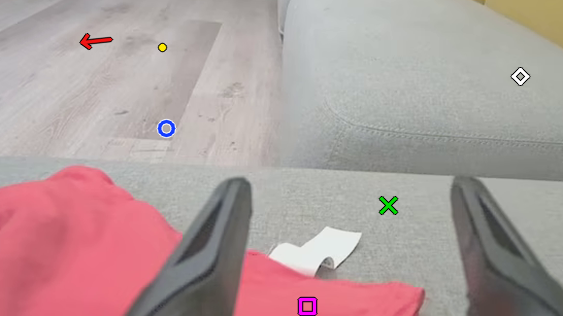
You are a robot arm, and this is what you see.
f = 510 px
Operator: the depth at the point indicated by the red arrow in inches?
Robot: The camera is separated from the point indicated by the red arrow by 71.9 inches.
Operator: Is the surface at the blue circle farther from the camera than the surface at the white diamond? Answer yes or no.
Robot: yes
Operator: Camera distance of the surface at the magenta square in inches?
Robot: From the look of it, the surface at the magenta square is 8.4 inches from the camera.
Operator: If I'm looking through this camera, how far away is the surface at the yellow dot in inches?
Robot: Relative to the camera, the surface at the yellow dot sits at a depth of 72.8 inches.
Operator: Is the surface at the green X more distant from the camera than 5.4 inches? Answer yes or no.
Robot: yes
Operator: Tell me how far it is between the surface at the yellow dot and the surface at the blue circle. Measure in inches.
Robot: The surface at the blue circle lies at a distance from the surface at the yellow dot of about 26.6 inches.
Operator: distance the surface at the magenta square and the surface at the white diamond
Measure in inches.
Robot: The surface at the magenta square and the surface at the white diamond sit about 23.0 inches from each other.
